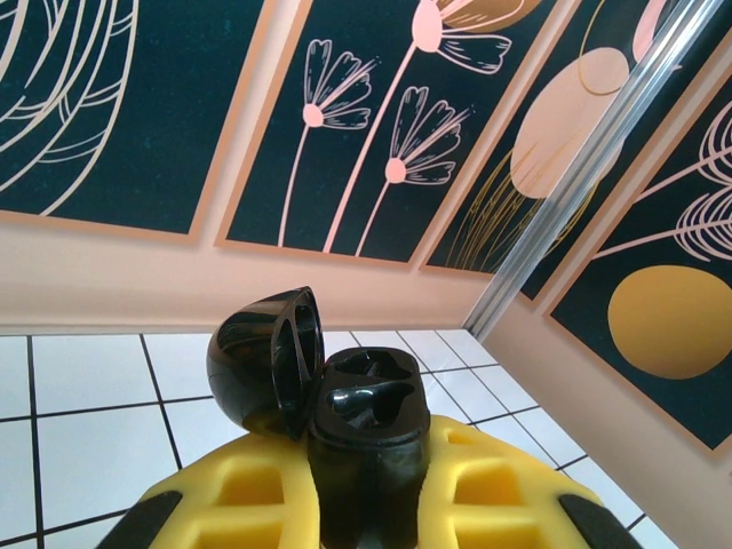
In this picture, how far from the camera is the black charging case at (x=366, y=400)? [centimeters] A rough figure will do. Looks like 9 cm.
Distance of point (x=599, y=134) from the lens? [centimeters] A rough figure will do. Depth: 77 cm.
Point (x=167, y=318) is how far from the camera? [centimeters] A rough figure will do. That's 54 cm.
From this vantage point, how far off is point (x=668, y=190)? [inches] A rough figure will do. Estimated at 28 in.
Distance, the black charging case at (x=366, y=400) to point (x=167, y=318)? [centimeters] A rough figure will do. Just about 51 cm.
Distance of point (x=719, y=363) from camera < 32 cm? No
